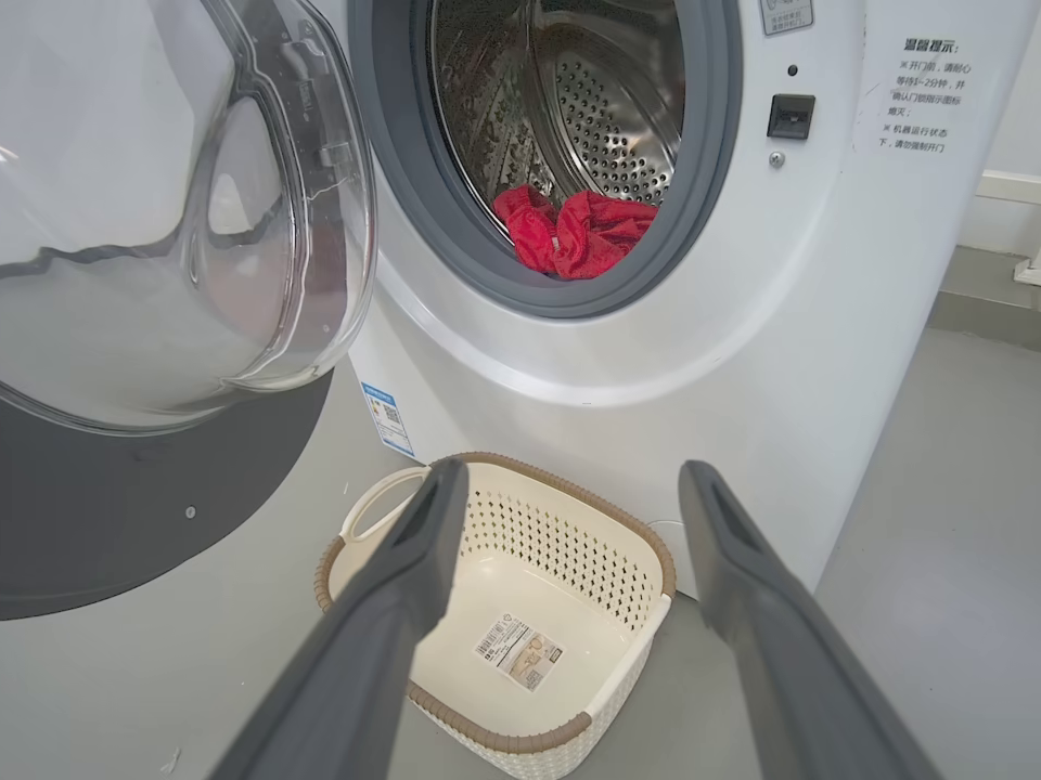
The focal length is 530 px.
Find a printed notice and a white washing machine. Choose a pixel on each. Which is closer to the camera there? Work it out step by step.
Printed notice: at (519, 651), depth ≈ 56.4 cm
White washing machine: at (135, 242), depth ≈ 23.7 cm
Compare the depths: 23.7 < 56.4
Answer: white washing machine
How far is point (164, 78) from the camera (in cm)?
23.8
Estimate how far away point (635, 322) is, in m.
0.433
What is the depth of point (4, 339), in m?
0.217
